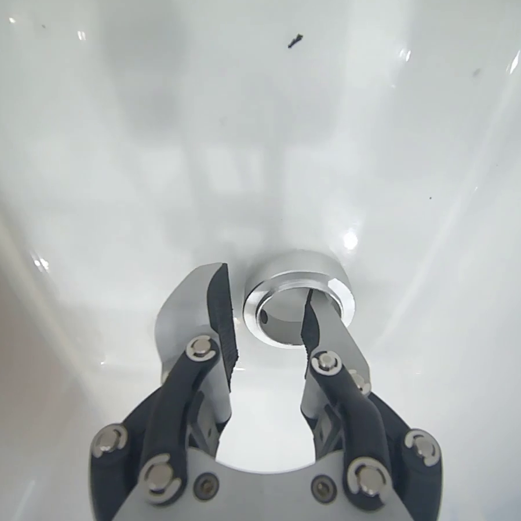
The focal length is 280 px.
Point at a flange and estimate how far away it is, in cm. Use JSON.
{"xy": [277, 289], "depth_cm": 11.6}
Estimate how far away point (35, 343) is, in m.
0.137
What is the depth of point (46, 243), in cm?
11.3
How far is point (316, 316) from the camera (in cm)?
11.0
